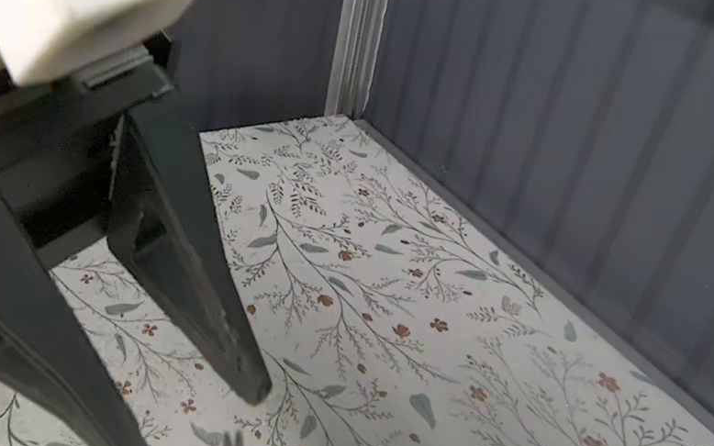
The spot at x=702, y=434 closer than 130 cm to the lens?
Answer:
yep
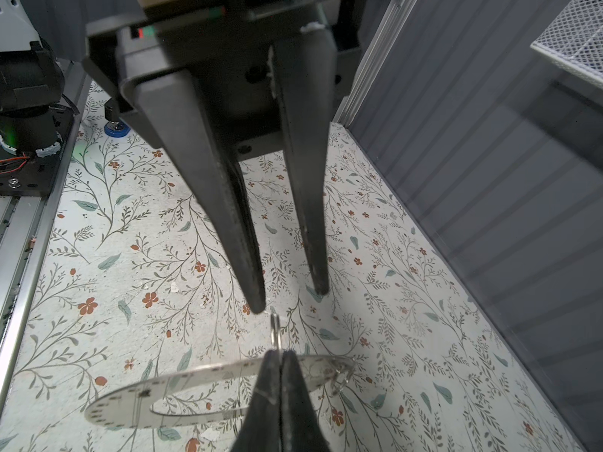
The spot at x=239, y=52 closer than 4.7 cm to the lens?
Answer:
nope
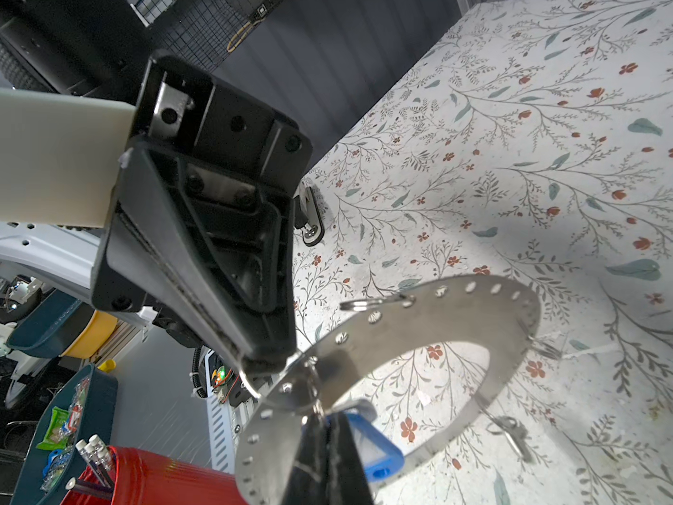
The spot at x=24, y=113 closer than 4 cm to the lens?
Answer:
nope
